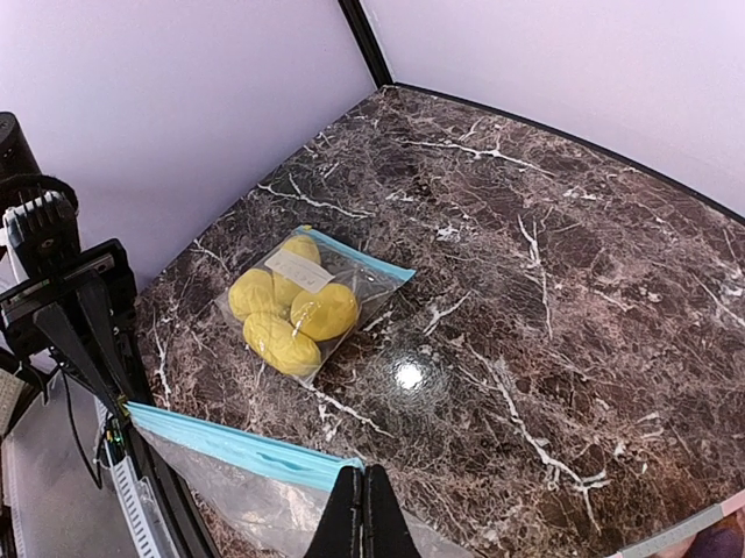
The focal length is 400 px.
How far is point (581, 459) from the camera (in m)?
0.293
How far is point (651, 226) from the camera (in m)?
0.385
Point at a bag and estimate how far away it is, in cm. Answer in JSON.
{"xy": [314, 290], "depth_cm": 42.9}
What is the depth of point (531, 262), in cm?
42.5
